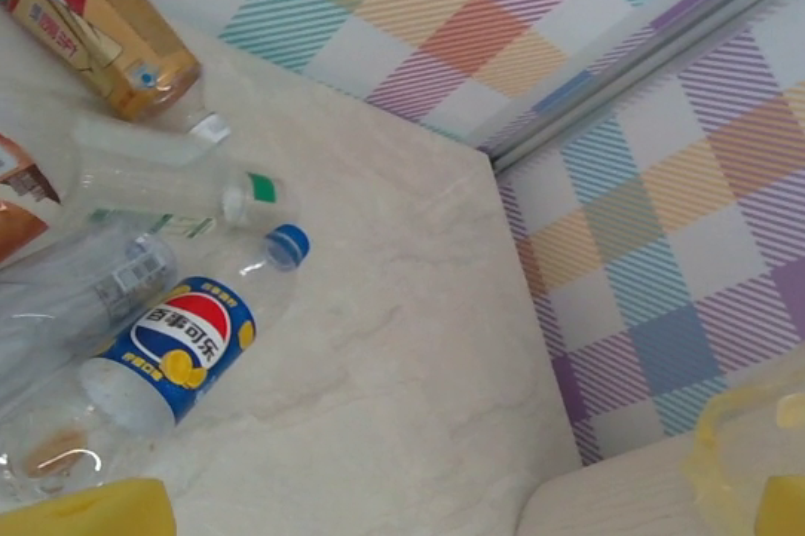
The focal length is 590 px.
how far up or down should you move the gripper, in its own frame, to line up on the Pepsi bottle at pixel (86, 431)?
0.134m down
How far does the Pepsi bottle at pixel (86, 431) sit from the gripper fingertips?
~0.302m
